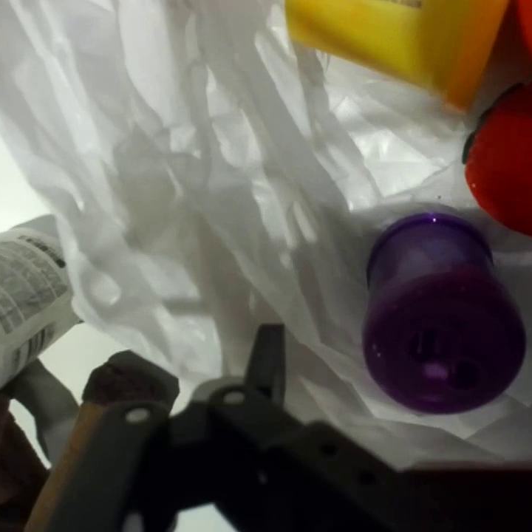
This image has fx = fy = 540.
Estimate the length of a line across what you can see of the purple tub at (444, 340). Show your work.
True size ≈ 6.7 cm
Opposite edges: (444, 214), (444, 414)
Size in pixels = 414 - 214 = 200 px
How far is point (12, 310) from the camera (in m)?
0.178
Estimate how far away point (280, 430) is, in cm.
9.9
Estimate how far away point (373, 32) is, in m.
0.137
